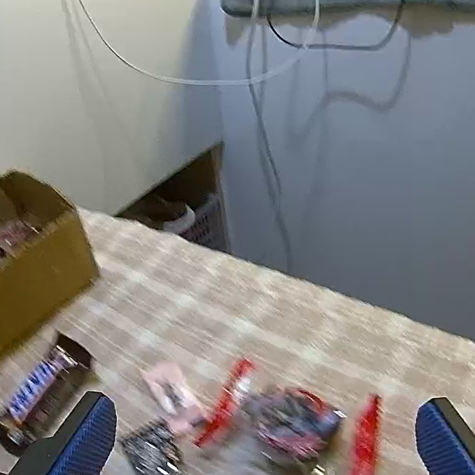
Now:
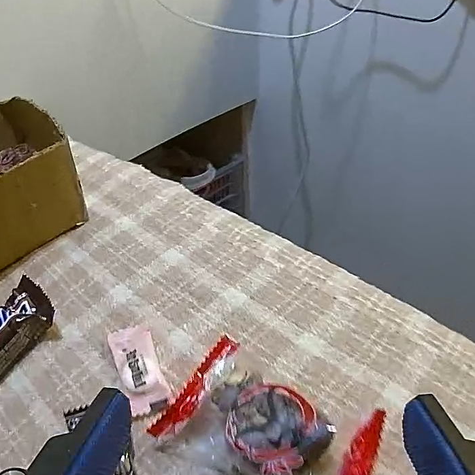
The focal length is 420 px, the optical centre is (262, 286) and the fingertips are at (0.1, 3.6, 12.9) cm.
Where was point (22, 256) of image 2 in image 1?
[47, 316]
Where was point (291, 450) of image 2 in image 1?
[312, 435]
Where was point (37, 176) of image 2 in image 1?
[56, 246]
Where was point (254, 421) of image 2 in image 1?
[279, 418]
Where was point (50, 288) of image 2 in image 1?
[82, 340]
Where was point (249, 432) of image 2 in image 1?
[276, 427]
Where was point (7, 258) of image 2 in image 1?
[34, 320]
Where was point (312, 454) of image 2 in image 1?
[329, 437]
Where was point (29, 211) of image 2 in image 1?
[52, 277]
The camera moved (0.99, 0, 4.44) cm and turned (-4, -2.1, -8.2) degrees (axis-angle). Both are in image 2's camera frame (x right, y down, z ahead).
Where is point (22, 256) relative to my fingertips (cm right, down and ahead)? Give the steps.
In image 1: (47, 316)
Lens distortion: too large to triangulate
Depth by eye ~ 24.5 cm
Right of the camera ~ -15.9 cm
Down from the camera ~ -1.9 cm
Offset = (right, down, depth) - fingertips = (-15.9, -1.9, 24.5) - (0.1, 3.6, 12.9) = (-16.0, -5.5, 11.6) cm
Between the fingers? no
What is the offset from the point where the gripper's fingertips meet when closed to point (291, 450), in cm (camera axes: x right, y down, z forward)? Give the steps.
In image 1: (312, 435)
Lens distortion: small
Corrected for the turn = (312, 435) rotated by (4, 2.1, 8.2) degrees = (307, 410)
Shift in y = 410 - 450 = -40 px
Pixels from centre = 410 - 286 = 124 px
Depth = (focal length * move down - pixels from centre * move ahead) / shift = (420 * 0 - 124 * 4.44) / (-40) = (0 - 550.56) / (-40) = -550.56 / (-40) = 13.8 cm
Right of the camera ~ 1.0 cm
Down from the camera ~ 5.7 cm
Offset = (right, down, depth) - fingertips = (1.0, 5.7, 13.8) - (0.1, 3.6, 12.9) = (0.9, 2.1, 0.9) cm
Between the fingers? no
